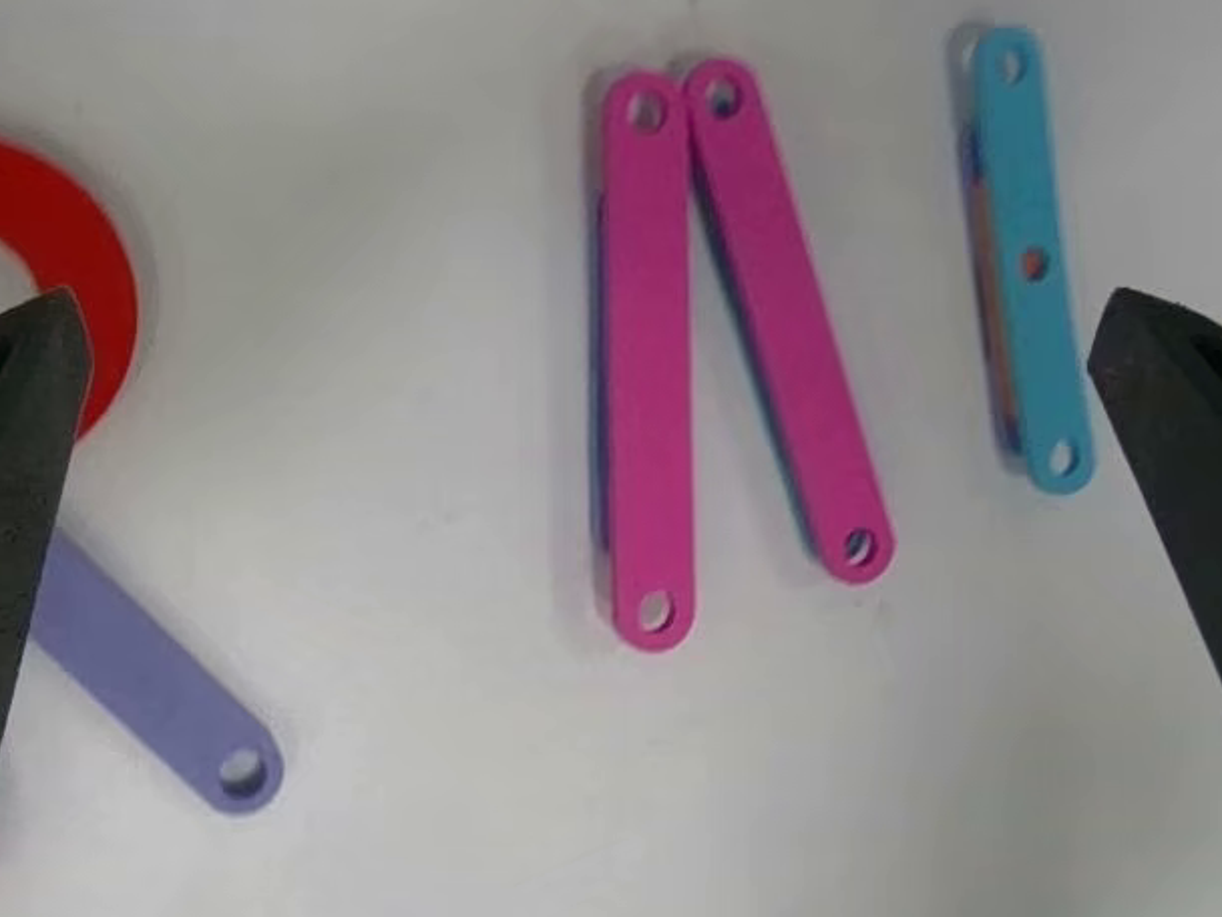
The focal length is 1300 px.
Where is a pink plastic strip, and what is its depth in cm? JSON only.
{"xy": [730, 123], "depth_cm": 29.6}
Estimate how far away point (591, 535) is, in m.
0.300
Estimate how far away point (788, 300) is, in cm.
30.3
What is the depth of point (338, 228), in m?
0.278
